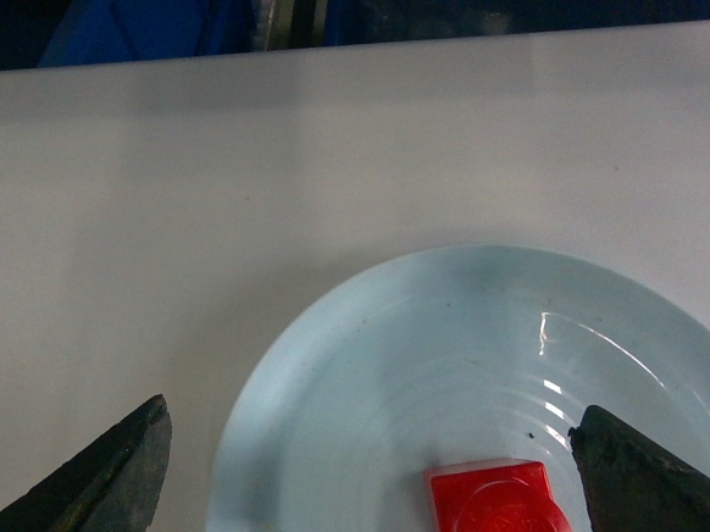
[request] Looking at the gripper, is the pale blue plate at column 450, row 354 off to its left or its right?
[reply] right
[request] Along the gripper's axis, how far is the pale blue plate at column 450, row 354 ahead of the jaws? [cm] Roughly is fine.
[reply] 6
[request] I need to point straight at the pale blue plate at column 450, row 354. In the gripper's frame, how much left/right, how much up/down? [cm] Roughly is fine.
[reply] right: 3, then down: 3
